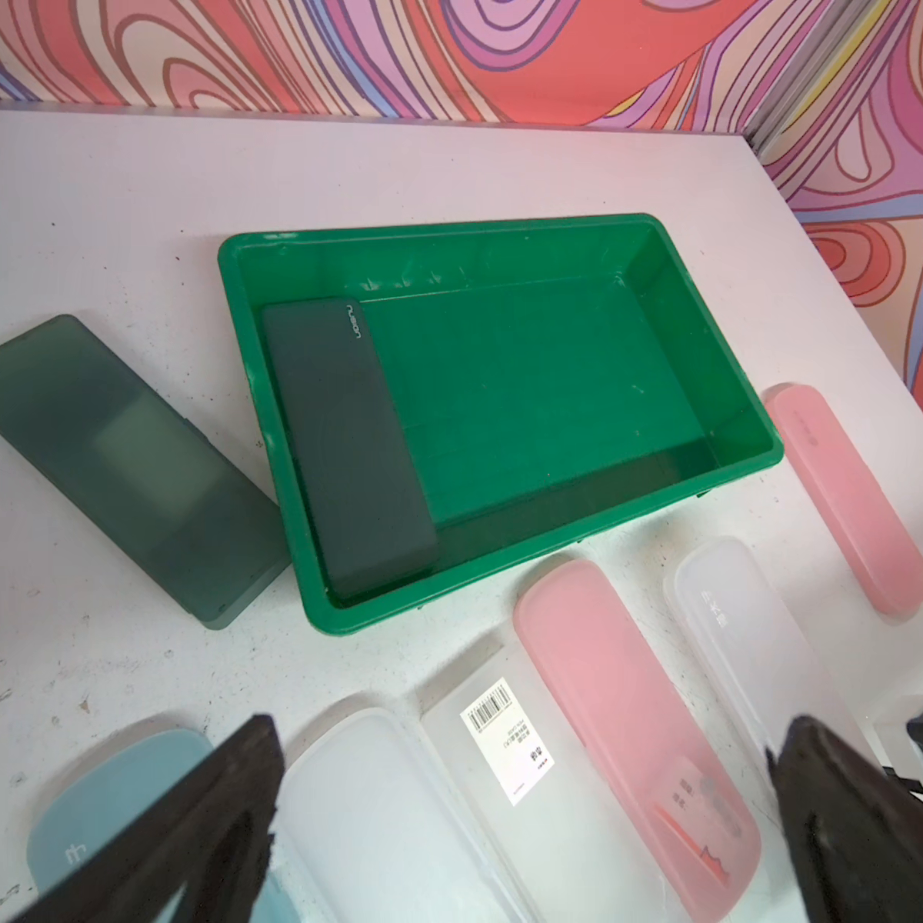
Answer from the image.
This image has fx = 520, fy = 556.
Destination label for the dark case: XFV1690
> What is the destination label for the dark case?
The destination label is XFV1690.
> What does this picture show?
It shows several plastic cases on a white surface around a green tray that holds one dark case.
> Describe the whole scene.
A green rectangular tray sits on a white surface with a dark case lying inside it. Around it are more cases in dark green, pink, blue and clear or whitish plastic. Behind the surface are panels with a colourful swirling pattern, and dark gripper fingers show at the bottom edge.
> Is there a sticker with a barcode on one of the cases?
Yes, one of the clear cases has a white barcode sticker.
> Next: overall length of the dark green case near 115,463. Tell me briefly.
19.9 cm or so.
